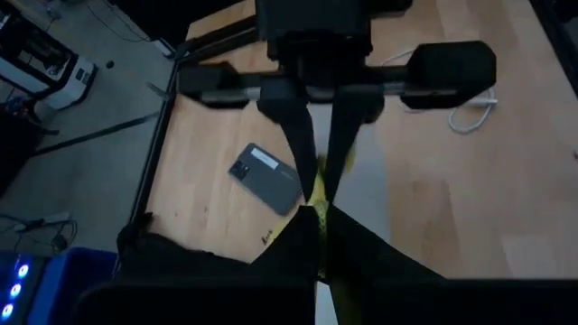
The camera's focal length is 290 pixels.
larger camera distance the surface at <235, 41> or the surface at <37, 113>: The surface at <37, 113>.
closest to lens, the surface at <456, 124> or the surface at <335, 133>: The surface at <335, 133>.
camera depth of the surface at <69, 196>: 252 cm.
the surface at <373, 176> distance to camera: 44 cm.
